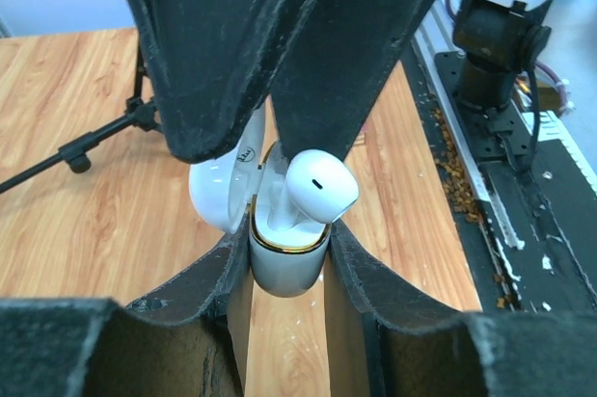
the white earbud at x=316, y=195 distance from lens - 0.09 meters
